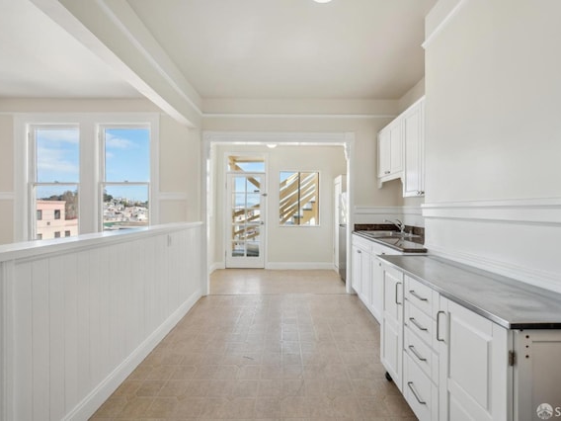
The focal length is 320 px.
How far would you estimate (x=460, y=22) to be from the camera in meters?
2.14

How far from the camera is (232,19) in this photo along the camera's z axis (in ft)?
8.98

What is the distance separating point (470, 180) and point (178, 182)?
3.79m

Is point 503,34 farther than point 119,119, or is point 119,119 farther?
point 119,119

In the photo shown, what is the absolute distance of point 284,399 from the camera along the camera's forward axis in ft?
6.95

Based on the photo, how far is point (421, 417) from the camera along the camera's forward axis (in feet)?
5.53

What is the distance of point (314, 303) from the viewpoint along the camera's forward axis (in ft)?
13.8

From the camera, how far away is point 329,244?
6557 mm

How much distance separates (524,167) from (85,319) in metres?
2.57

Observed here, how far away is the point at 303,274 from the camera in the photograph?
6.06 meters

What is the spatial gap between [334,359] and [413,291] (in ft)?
4.02

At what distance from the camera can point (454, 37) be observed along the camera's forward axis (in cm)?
221

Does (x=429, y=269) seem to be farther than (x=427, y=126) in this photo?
No

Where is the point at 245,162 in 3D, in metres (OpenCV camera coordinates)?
(-0.73, -1.00, 6.62)

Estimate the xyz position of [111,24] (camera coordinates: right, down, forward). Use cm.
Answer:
(-121, -133, 228)

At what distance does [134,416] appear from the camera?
1.96m

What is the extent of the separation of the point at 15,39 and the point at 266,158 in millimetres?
4172

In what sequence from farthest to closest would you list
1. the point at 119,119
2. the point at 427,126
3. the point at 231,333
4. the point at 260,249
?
the point at 260,249 > the point at 119,119 > the point at 231,333 > the point at 427,126

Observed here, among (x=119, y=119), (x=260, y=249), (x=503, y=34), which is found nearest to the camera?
(x=503, y=34)

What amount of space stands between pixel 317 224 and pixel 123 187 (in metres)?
3.66

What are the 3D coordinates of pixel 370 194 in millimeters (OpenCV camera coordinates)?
(1355, -244, 4697)

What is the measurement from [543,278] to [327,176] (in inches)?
206
